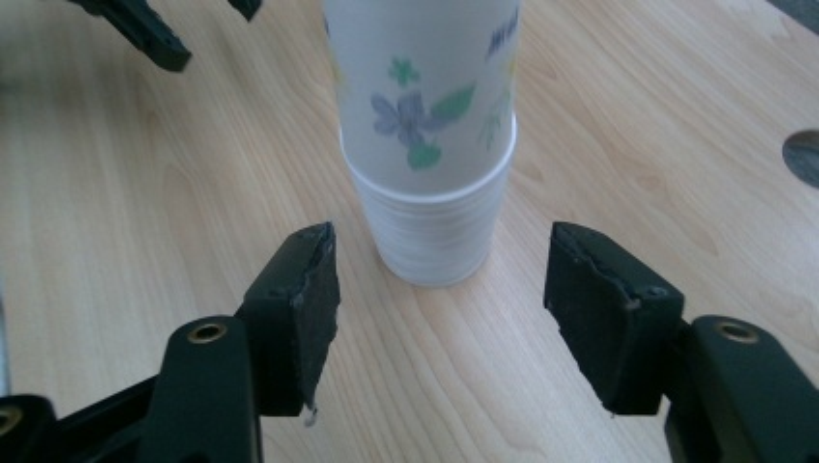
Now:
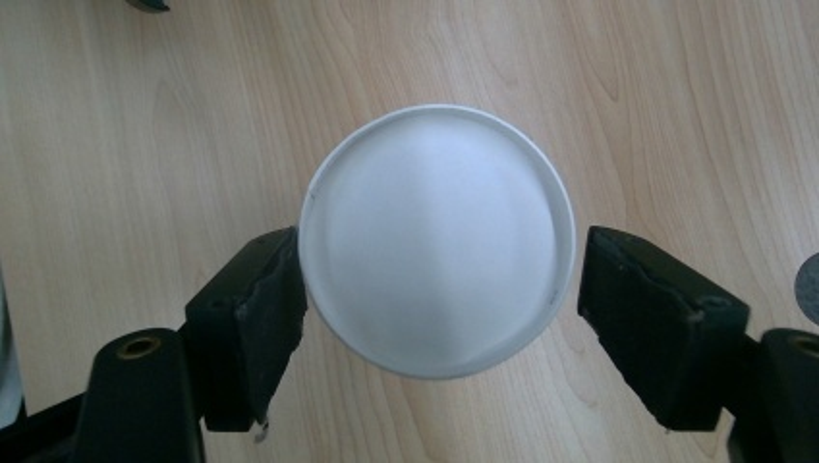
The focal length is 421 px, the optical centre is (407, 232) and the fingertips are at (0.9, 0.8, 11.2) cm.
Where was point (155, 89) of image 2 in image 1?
[164, 173]
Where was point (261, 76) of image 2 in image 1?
[255, 138]
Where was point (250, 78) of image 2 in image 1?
[245, 142]
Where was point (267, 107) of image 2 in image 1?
[264, 159]
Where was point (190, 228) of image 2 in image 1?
[205, 275]
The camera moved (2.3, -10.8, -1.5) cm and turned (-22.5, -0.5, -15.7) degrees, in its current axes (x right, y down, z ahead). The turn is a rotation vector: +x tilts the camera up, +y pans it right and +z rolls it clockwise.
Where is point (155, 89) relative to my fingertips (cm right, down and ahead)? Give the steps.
Same point in image 1: (164, 173)
Lens distortion: small
Without the rotation = (164, 173) rotated by (22.5, 0.5, 15.7) degrees = (179, -94)
Disparity in y = -94 - 89 = -183 px
Pixels from centre = -94 - 232 = -326 px
Depth = (focal length * move down - pixels from centre * move ahead) / disparity = (421 * (-10.8) - (-326) * (-1.5)) / (-183) = (-4546.8 - 489) / (-183) = -5035.8 / (-183) = 27.5 cm
Right of the camera ~ -16.6 cm
Down from the camera ~ -9.5 cm
Offset = (right, down, depth) - fingertips = (-16.6, -9.5, 27.5) - (0.9, 0.8, 11.2) = (-17.5, -10.3, 16.3) cm
If I closed now, would that point be between the fingertips? no
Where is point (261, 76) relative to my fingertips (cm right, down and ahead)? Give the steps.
Same point in image 1: (255, 138)
Lens distortion: small
Without the rotation = (255, 138) rotated by (22.5, 0.5, 15.7) degrees = (290, -111)
Disparity in y = -111 - 76 = -187 px
Pixels from centre = -111 - 232 = -343 px
Depth = (focal length * move down - pixels from centre * move ahead) / disparity = (421 * (-10.8) - (-343) * (-1.5)) / (-187) = (-4546.8 - 514.5) / (-187) = -5061.3 / (-187) = 27.1 cm
Right of the camera ~ -9.5 cm
Down from the camera ~ -10.2 cm
Offset = (right, down, depth) - fingertips = (-9.5, -10.2, 27.1) - (0.9, 0.8, 11.2) = (-10.4, -11.0, 15.9) cm
If I closed now, would that point be between the fingertips? no
